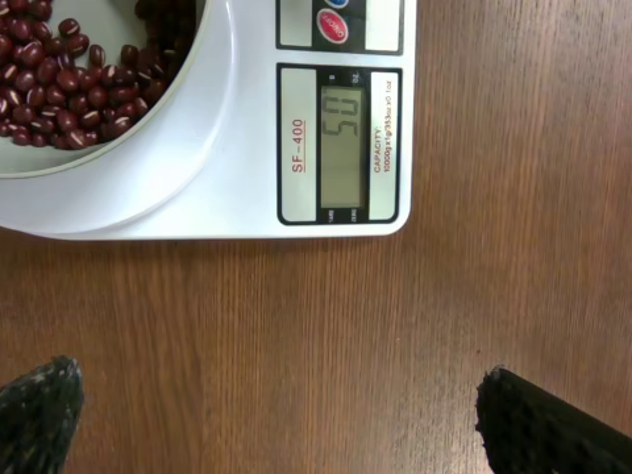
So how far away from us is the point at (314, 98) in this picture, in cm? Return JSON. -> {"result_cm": 18.4}
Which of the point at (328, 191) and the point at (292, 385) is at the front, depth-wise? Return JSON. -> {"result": "point at (328, 191)"}
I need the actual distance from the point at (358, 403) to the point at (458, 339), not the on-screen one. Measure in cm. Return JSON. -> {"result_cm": 6.2}
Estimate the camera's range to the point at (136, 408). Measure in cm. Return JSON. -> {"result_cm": 21.3}
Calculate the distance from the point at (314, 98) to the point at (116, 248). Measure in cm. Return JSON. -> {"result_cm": 11.8}
